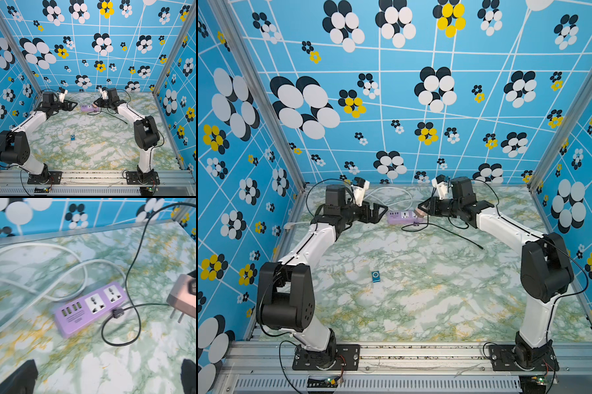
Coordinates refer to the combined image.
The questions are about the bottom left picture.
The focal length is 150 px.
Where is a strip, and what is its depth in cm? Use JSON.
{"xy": [88, 308], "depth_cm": 30.9}
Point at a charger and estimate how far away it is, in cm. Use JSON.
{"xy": [186, 300], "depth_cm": 20.2}
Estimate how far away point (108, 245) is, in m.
0.478
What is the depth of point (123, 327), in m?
0.344
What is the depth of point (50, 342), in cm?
27.4
